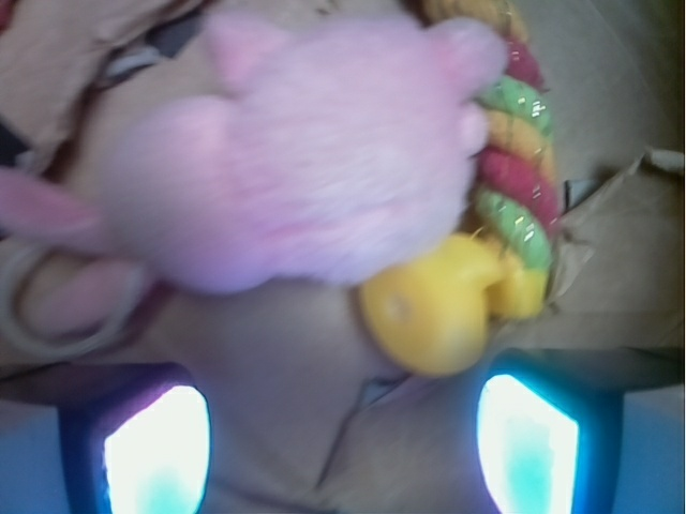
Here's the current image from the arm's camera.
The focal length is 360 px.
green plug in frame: no
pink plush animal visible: yes
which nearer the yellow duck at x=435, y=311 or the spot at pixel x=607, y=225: yellow duck at x=435, y=311
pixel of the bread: no bread in view
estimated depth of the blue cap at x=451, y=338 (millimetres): not in view
